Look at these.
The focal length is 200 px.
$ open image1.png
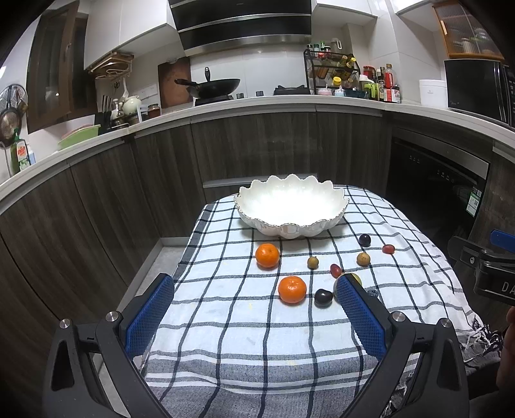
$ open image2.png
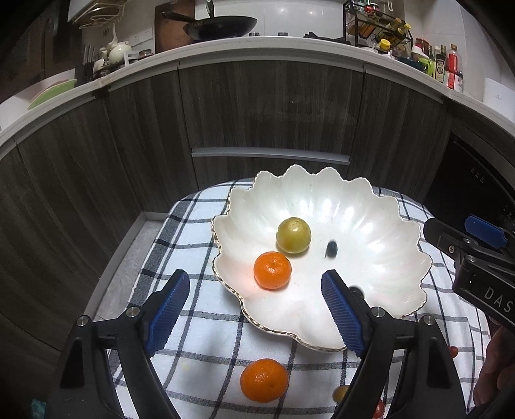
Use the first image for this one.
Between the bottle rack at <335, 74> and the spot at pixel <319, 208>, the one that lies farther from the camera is the bottle rack at <335, 74>.
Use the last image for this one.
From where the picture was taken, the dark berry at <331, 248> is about 10.7 in away.
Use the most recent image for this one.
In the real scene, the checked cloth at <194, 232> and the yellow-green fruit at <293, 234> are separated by 6.2 in, point to point.
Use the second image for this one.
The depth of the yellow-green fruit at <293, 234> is 9.6 in.
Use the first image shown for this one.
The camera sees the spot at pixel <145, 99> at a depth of 46.7 in.
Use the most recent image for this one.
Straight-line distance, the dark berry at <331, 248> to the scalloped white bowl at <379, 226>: 3.6 in.
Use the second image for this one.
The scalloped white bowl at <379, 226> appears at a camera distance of 10.6 in.
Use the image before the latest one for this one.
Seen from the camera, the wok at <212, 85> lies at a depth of 34.4 in.
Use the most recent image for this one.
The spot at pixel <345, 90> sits 18.4 in from the camera.
